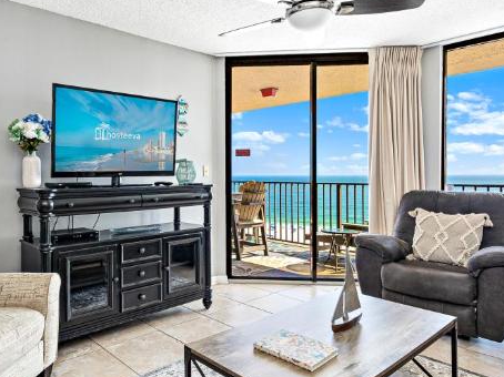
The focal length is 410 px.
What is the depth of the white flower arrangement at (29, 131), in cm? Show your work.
Edge pixels: (7, 133), (51, 133)
True size ≈ 30.1 cm
Size in the image = 51 − 7 = 44 px
Distance = focal length × true size ÷ size in the image = 410 × 30.1 ÷ 44 = 280.5 cm
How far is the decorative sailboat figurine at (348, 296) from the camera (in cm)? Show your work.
Edge pixels: (348, 250), (332, 329)
True size ≈ 37.2 cm
Size in the image = √((348 − 332)² + (329 − 250)²) = 81 px
Distance = focal length × true size ÷ size in the image = 410 × 37.2 ÷ 81 = 188.3 cm
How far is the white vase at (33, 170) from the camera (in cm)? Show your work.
Edge pixels: (32, 153), (33, 188)
True size ≈ 24.9 cm
Size in the image = √((33 − 32)² + (188 − 153)²) = 35 px
Distance = focal length × true size ÷ size in the image = 410 × 24.9 ÷ 35 = 291.7 cm
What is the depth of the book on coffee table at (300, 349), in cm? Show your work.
Edge pixels: (264, 337), (331, 361)
True size ≈ 27.7 cm
Size in the image = √((331 − 264)² + (361 − 337)²) = 71 px
Distance = focal length × true size ÷ size in the image = 410 × 27.7 ÷ 71 = 160.0 cm
